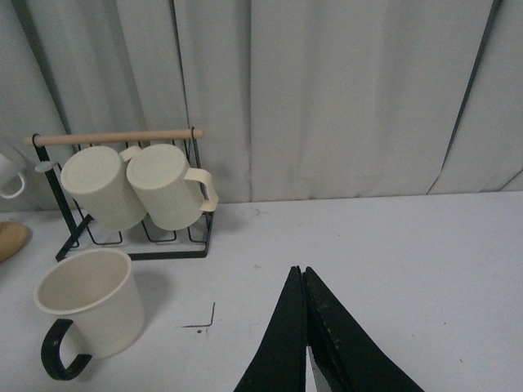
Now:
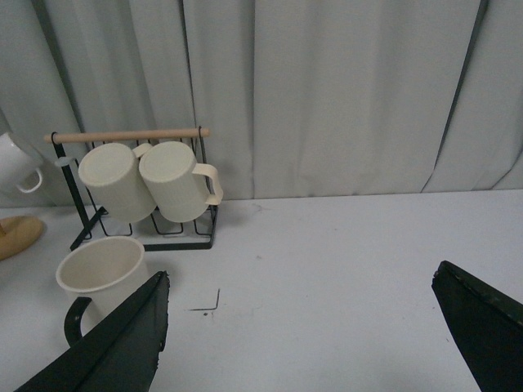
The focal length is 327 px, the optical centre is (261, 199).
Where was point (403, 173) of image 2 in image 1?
[408, 175]
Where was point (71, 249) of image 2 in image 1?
[56, 259]
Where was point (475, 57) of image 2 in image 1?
[488, 52]
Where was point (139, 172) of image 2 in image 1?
[126, 178]
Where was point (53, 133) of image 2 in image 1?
[34, 135]
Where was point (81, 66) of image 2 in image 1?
[64, 62]
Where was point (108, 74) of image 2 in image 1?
[93, 71]
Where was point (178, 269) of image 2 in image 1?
[171, 280]
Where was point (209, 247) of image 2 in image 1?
[204, 255]
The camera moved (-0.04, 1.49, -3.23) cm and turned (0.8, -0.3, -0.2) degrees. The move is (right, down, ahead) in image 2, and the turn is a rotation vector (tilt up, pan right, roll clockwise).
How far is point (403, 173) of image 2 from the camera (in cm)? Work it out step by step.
Same point in image 1: (408, 175)
Lens distortion: small
Without the rotation = (408, 175) rotated by (-0.8, 0.3, 0.2) degrees = (410, 180)
Parallax in x = 410 − 403 = 7 px, too small to triangulate
Depth by eye ≈ 61.6 cm
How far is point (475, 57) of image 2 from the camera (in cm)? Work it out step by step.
Same point in image 1: (488, 52)
Lens distortion: small
Without the rotation = (488, 52) rotated by (-0.8, 0.3, 0.2) degrees = (490, 58)
Parallax in x = 490 − 475 = 15 px
Pixels from centre = 490 − 261 = 229 px
Depth = (focal length × move right − pixels from centre × move ahead) / parallax = (327 × (-0.04) − 229 × (-3.23)) / 15 = (-13.08 − (-739.67)) / 15 = 726.59 / 15 = 48.4 cm
